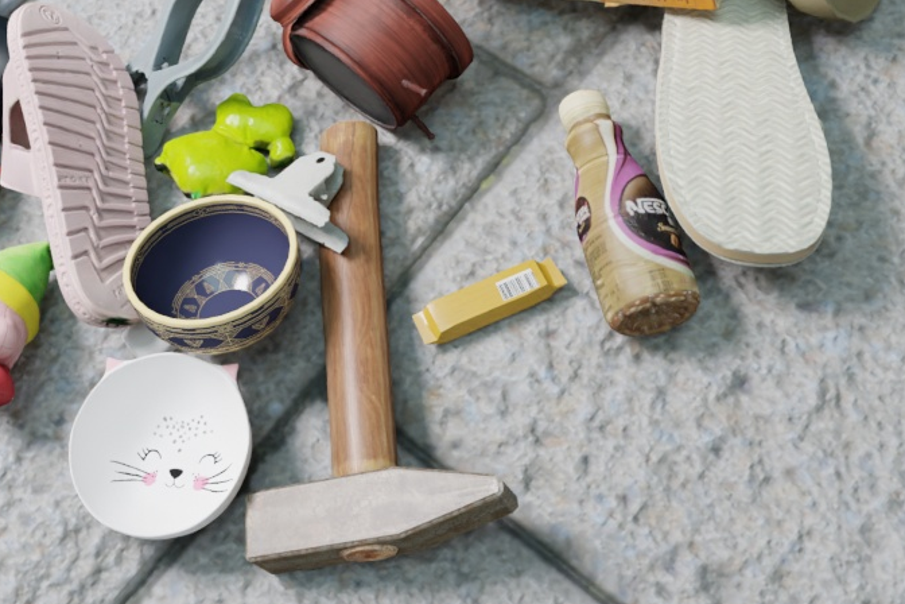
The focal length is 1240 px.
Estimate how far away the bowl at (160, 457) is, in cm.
77.2
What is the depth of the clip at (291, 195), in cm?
81.8
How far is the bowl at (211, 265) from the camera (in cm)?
79.6
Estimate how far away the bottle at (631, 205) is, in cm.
79.6
